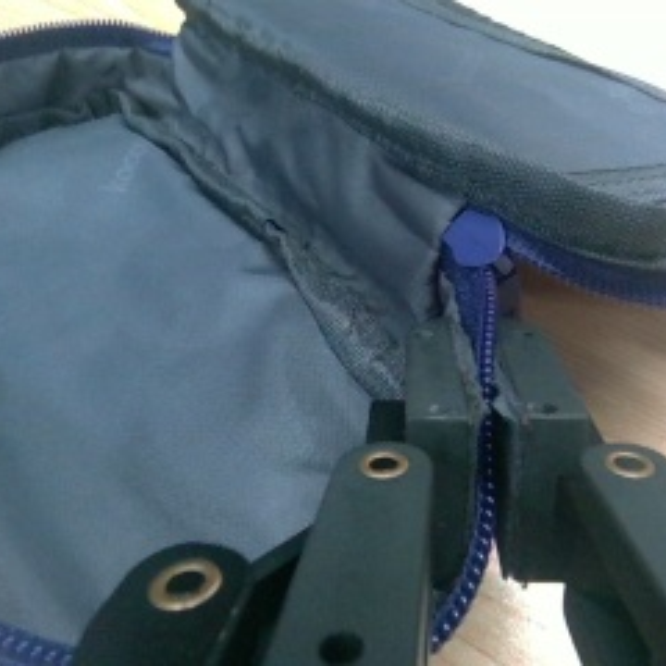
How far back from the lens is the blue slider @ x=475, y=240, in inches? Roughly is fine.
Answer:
Around 4 in.
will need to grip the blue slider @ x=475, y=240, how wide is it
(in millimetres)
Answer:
Around 11 mm.
